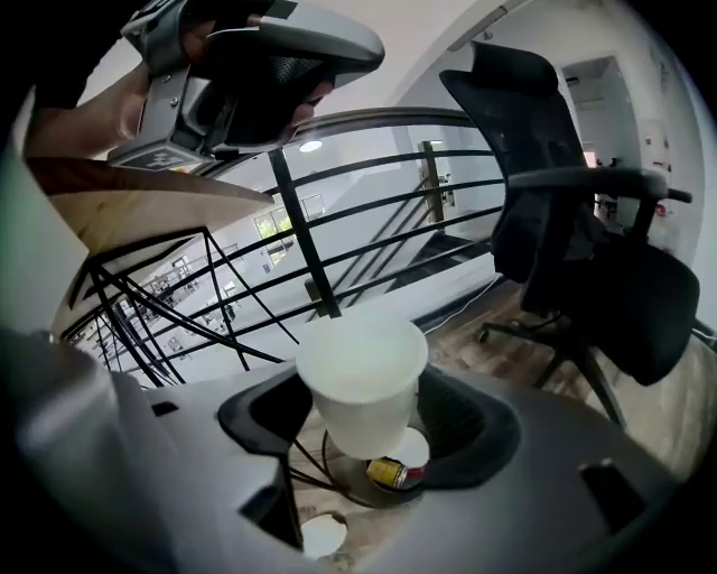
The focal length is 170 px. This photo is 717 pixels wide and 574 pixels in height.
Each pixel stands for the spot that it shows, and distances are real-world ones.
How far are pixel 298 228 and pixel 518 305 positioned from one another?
1.19m

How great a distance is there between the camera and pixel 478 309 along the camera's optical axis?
828mm

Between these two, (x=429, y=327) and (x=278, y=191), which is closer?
(x=278, y=191)

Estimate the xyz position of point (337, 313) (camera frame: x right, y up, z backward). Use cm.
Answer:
(-12.9, -16.5, -86.2)

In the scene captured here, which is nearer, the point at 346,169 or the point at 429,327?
the point at 346,169

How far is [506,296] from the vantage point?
837 millimetres

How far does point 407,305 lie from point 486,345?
0.44m

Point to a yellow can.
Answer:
[388, 471]

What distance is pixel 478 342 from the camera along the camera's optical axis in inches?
25.73

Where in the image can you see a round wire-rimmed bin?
[341,480]

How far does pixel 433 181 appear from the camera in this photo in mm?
2105

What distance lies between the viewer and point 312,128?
1.693ft

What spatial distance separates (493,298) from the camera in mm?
859

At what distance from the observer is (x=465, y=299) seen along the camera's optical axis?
881mm

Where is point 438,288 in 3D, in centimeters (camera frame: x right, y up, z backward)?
(45.1, -4.4, -96.3)

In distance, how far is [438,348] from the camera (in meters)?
0.71

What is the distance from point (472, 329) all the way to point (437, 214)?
6.997 ft

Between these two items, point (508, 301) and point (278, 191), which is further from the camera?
point (508, 301)

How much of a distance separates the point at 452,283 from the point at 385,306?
17.08 inches
